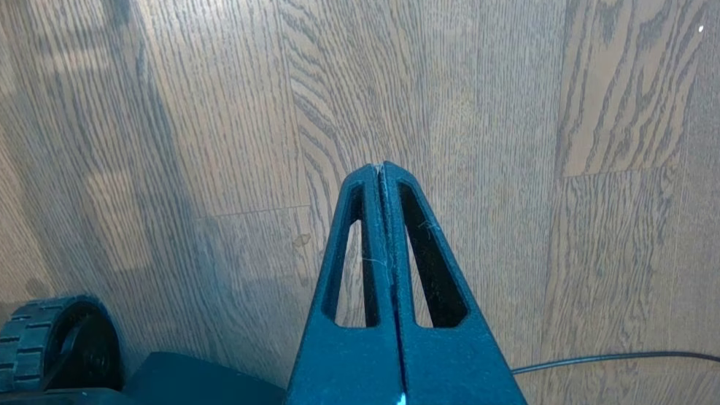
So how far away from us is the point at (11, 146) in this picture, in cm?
Its depth is about 45.4 cm.

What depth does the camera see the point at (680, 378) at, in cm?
I'd estimate 60.6 cm.

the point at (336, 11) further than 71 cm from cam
no

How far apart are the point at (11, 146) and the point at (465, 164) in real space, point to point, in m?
roughly 0.455 m

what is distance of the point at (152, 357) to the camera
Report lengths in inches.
It's roughly 21.1 in from the lens.

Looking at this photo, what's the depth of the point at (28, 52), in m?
Roughly 0.417 m.

